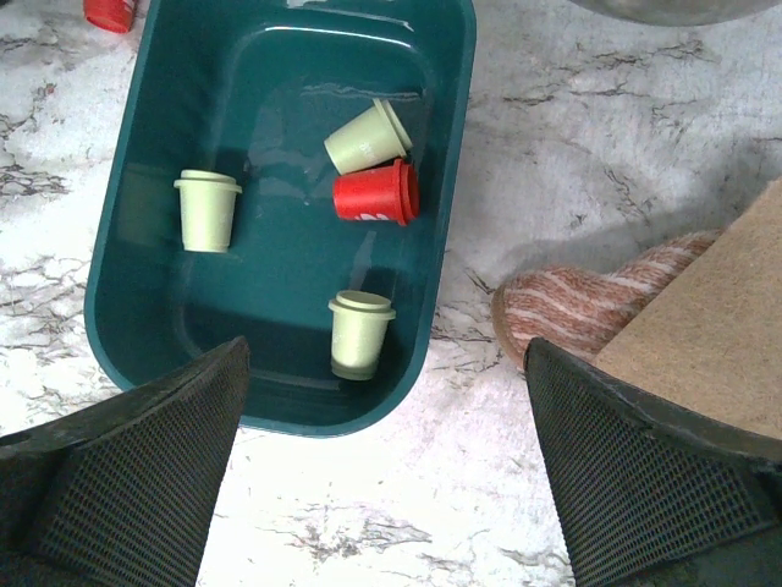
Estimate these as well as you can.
The approach-axis offset between the TCP and the striped cloth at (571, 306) is 3.1 inches.
The axial distance from the jaws to the red pod at (384, 192) is 5.0 inches.
For alignment with the striped cloth, the direction of travel is right.
